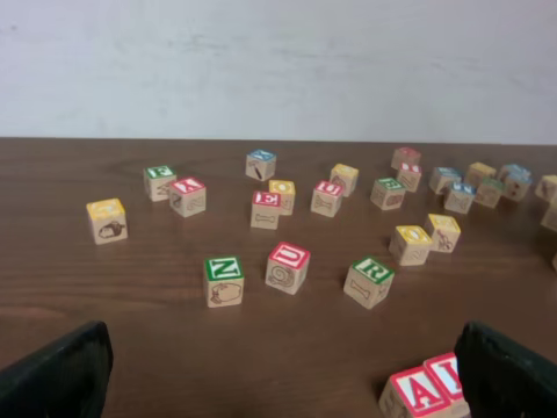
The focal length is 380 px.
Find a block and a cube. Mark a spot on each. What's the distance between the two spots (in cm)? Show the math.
Block: pixel (107, 214), depth ≈ 35.5 cm
Cube: pixel (369, 276), depth ≈ 32.4 cm
Gap in the image plane ≈ 24.6 cm
Depth gap = 35.5 - 32.4 = 3.1 cm
Total distance = √(gap in the image plane² + depth gap²) = √(24.6² + 3.1²) = 24.8 cm
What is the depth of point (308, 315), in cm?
31.9
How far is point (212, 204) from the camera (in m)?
0.446
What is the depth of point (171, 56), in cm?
53.2
